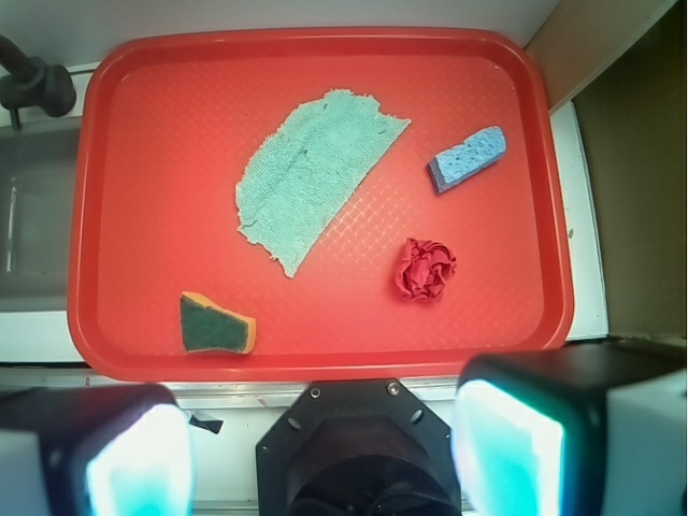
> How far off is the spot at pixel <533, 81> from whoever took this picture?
~30.2 cm
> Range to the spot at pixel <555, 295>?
~28.3 cm
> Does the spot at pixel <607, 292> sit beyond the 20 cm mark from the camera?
Yes
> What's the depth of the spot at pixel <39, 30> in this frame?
~27.1 cm
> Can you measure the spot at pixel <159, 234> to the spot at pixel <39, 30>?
~21.2 cm
